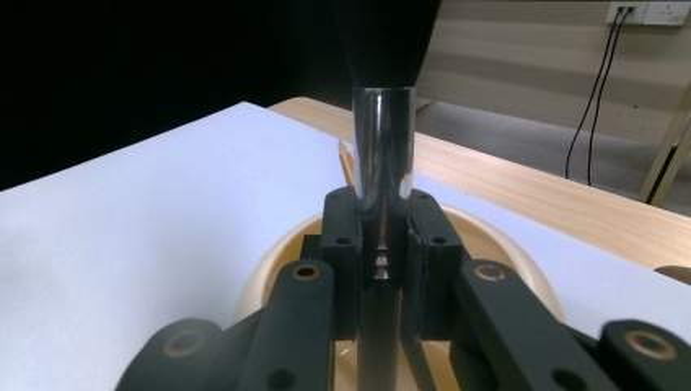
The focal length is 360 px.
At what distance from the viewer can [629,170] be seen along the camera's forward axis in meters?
1.34

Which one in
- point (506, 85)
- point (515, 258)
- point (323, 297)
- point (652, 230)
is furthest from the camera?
point (506, 85)

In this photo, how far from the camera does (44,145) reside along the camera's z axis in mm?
845

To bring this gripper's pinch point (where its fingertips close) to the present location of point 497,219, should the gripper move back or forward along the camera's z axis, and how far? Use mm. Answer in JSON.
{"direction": "forward", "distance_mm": 157}

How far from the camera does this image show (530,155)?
60.53 inches

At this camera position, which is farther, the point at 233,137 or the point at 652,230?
the point at 233,137

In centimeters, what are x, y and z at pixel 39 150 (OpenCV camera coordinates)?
(-72.9, -10.4, 83.9)

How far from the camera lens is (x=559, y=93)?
3.921ft

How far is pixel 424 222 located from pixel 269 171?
0.30m

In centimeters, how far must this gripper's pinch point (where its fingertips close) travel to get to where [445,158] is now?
29.4

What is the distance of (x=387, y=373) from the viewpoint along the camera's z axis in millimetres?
97

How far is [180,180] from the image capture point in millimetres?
373

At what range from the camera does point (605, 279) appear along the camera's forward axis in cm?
21.4

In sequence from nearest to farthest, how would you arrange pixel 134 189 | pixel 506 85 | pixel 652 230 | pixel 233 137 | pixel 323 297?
1. pixel 323 297
2. pixel 652 230
3. pixel 134 189
4. pixel 233 137
5. pixel 506 85

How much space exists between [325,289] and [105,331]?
228mm

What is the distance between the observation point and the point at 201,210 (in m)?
0.32

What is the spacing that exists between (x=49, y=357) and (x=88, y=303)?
3.9cm

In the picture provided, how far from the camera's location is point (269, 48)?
1243 millimetres

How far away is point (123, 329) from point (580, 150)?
5.313ft

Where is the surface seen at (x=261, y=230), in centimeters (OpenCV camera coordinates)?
(-6.8, 3.0, 28.9)

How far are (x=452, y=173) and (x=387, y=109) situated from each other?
0.30 m

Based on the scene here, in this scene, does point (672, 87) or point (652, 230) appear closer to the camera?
point (652, 230)

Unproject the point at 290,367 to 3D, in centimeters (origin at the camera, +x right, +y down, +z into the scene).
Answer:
(-0.7, 2.3, 4.8)

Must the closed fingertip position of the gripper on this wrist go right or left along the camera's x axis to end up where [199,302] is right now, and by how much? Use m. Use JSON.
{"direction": "left", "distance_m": 0.105}

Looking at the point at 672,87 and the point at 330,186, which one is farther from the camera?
the point at 672,87

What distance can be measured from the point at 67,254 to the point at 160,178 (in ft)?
0.38

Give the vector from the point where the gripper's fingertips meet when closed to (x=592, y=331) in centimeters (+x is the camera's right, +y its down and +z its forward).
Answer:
(12.4, 6.7, 7.6)
